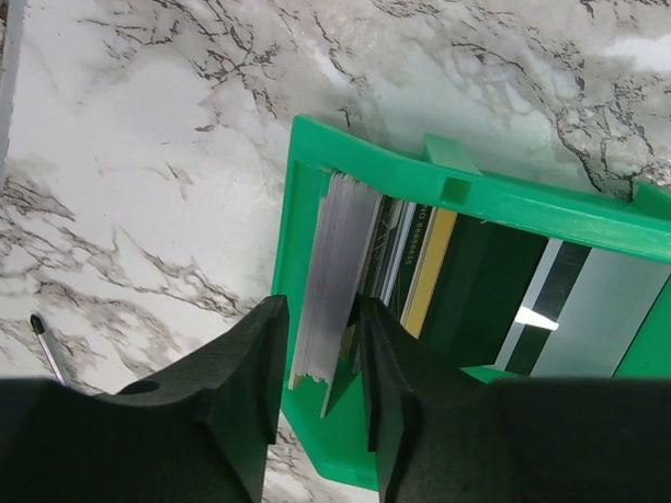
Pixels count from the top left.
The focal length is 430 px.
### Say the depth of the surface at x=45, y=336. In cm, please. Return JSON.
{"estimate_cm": 25.6}

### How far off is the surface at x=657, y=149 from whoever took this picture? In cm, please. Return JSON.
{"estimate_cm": 17.1}

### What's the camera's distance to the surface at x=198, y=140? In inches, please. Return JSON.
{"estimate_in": 7.8}

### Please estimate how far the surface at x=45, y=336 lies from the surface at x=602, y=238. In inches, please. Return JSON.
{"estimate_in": 11.3}

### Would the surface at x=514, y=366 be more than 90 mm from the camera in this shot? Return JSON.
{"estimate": true}

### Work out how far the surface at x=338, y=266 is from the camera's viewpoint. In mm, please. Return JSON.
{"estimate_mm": 137}

